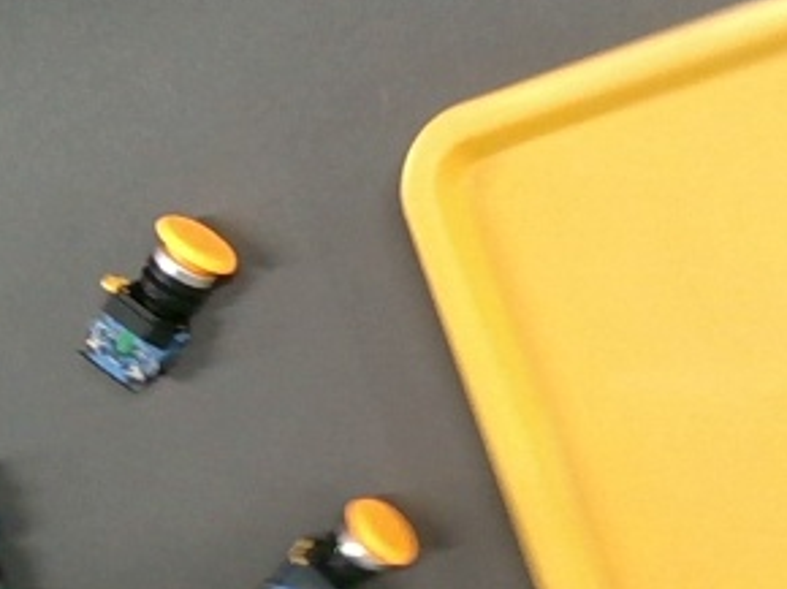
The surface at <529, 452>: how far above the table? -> Roughly 2.5 cm
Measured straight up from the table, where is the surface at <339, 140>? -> Roughly 0.0 cm
